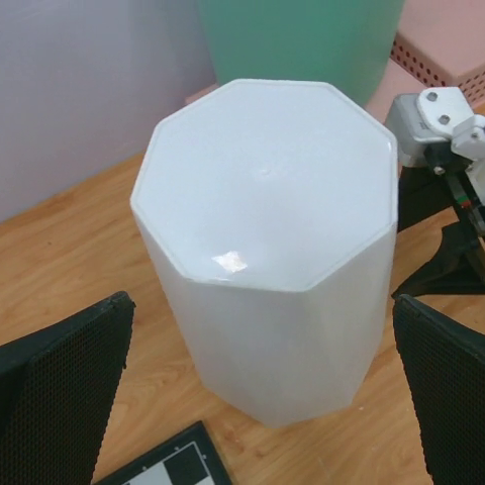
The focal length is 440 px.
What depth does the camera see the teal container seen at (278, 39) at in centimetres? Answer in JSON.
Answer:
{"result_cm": 41.2}
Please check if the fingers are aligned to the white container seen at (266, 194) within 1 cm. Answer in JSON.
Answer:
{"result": false}
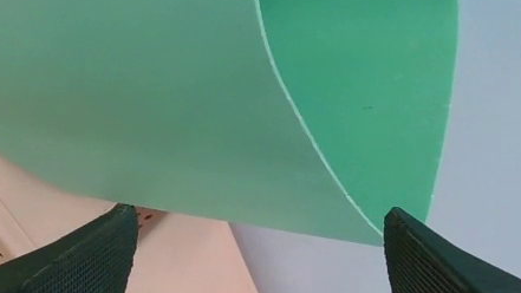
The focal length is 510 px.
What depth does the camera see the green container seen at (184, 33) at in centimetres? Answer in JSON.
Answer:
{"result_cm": 17.6}
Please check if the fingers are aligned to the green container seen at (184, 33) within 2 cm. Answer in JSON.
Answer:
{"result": false}
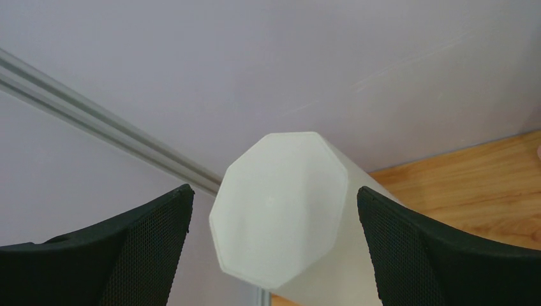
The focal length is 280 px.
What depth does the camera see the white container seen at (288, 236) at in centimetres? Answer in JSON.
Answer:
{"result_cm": 24.3}
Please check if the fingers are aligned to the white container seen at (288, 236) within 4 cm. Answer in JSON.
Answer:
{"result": false}
